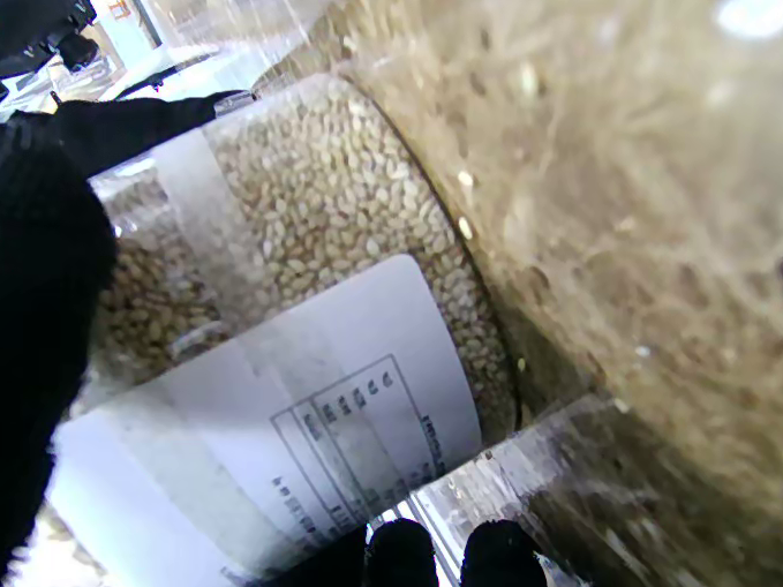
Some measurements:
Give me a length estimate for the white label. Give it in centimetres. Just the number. 6.1
